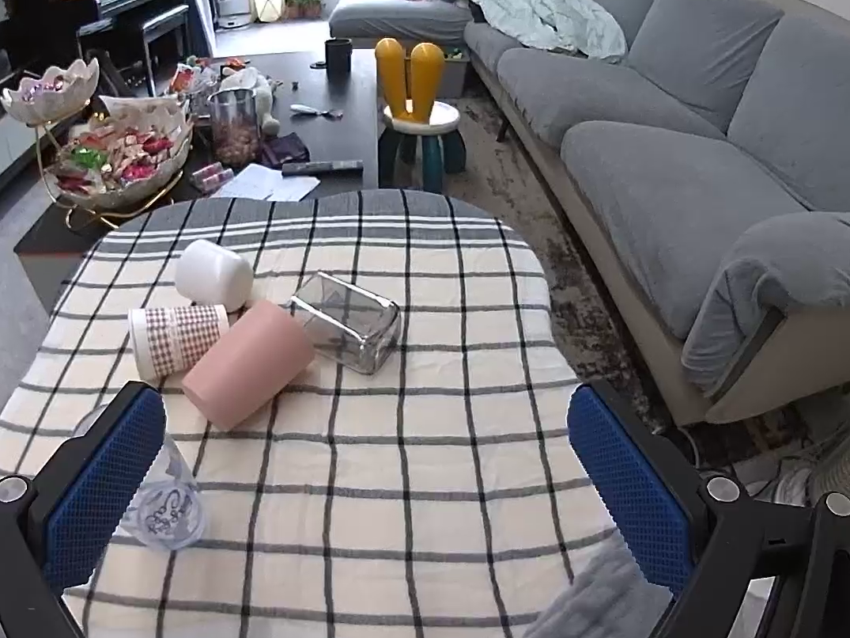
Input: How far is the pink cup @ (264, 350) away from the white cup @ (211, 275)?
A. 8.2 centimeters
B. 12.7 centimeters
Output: B
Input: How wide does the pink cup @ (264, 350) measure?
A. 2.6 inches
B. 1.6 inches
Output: A
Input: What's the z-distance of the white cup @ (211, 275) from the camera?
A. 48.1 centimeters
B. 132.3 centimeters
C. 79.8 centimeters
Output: A
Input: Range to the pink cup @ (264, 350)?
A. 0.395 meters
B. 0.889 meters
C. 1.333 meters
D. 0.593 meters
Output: A
